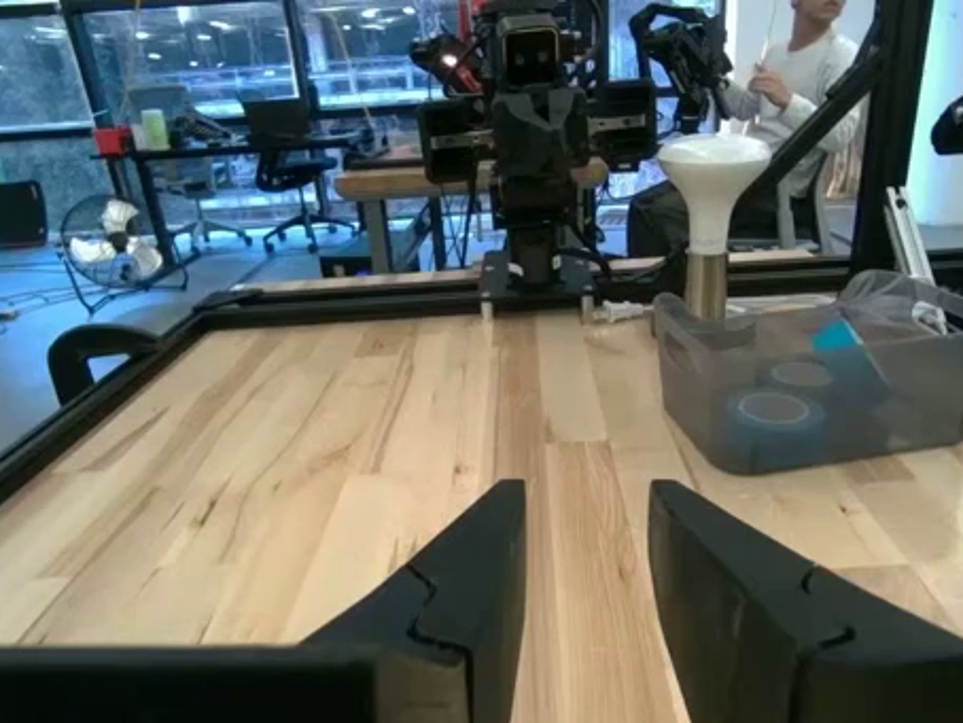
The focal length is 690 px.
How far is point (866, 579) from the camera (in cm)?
33.3
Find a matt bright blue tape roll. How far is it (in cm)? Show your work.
Position in the image: (771, 437)
Endpoints: (724, 430), (824, 430)
Span in pixels = 824 − 724 = 100 px
Physical span ≈ 6.2 cm
Depth = focal length × physical span ÷ span in pixels = 690 × 6.2 ÷ 100 = 42.8 cm
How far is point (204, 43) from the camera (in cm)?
401.6
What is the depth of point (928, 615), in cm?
30.9
